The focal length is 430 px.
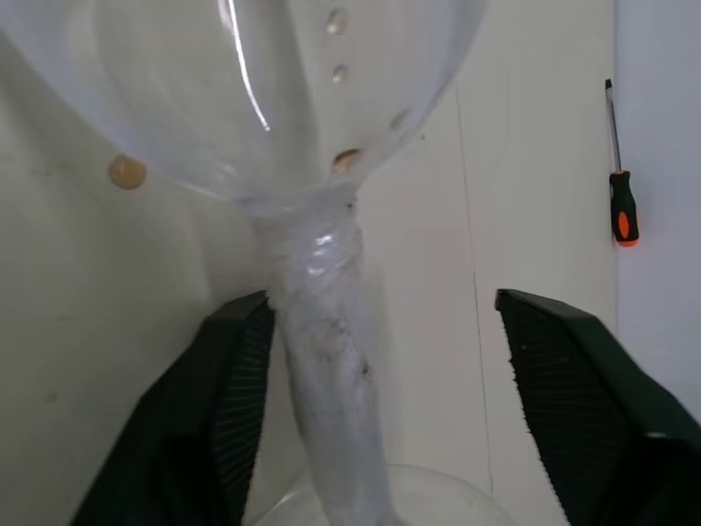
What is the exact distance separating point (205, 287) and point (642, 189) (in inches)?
20.92

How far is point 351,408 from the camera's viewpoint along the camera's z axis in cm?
9.0

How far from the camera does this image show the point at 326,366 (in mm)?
88

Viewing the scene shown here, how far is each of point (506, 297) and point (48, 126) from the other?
0.095 m

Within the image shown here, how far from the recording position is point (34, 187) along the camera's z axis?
0.239 feet

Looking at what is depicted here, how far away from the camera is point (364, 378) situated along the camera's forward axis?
9.3cm

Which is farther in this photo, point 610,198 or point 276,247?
point 610,198

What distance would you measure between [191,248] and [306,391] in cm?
3.8

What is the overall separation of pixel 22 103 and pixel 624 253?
1.910ft

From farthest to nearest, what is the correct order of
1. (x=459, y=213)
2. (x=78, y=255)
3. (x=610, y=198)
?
(x=610, y=198), (x=459, y=213), (x=78, y=255)

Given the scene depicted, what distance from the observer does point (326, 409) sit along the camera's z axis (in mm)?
90

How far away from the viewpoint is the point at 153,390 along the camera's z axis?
0.065 meters

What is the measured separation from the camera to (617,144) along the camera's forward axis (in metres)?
0.469

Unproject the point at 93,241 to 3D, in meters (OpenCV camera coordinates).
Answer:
(-0.046, -0.004, 0.079)

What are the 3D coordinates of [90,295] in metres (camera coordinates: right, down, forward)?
(-0.046, 0.006, 0.079)

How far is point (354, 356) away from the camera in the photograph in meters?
0.091

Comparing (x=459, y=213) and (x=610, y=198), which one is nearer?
(x=459, y=213)

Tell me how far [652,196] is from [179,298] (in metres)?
0.538

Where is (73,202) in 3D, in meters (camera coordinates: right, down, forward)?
(-0.048, -0.011, 0.077)

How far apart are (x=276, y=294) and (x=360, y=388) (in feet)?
0.088

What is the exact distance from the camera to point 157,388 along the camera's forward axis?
0.213ft

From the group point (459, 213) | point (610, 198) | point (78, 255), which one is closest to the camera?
point (78, 255)

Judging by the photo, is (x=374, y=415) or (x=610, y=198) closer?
(x=374, y=415)
